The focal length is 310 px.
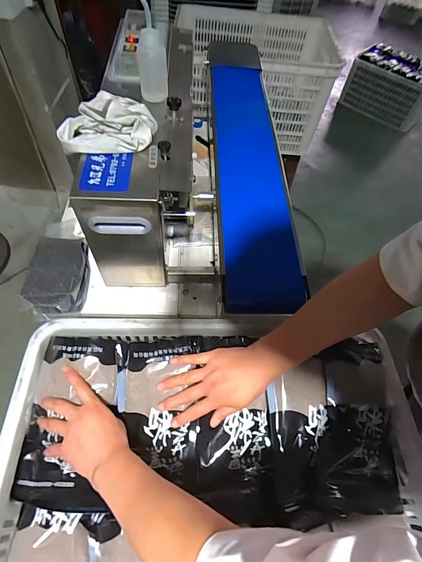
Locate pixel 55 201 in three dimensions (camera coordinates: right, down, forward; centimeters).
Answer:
(-88.8, -45.2, 176.7)

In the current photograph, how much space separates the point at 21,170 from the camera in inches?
66.97

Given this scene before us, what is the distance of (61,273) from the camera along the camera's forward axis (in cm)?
61.3

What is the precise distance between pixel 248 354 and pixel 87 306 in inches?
15.27

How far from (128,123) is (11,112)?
129.0 centimetres

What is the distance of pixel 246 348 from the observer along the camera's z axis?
17.50 inches

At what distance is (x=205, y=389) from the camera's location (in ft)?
1.441

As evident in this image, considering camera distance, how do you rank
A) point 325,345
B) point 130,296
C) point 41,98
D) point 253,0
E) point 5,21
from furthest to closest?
point 253,0 > point 41,98 > point 5,21 > point 130,296 > point 325,345

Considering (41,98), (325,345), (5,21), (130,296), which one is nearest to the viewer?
(325,345)

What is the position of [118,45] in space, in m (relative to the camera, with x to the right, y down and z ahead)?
(-0.201, -0.514, 0.676)

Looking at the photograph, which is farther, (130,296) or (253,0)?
(253,0)

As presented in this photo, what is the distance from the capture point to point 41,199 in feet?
5.787

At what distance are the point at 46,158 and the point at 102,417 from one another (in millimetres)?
1536

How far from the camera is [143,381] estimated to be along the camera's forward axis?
469 millimetres

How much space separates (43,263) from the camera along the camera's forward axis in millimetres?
636

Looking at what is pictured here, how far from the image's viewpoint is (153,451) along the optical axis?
0.451 metres

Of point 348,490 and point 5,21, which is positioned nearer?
point 348,490

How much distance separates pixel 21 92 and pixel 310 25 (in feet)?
4.224

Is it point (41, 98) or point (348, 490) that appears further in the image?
point (41, 98)

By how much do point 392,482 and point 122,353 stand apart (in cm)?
46.4

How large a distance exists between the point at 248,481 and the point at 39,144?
1649 millimetres

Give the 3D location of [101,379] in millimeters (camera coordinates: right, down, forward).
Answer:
(-169, 153, 479)

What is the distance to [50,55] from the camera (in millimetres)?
1254
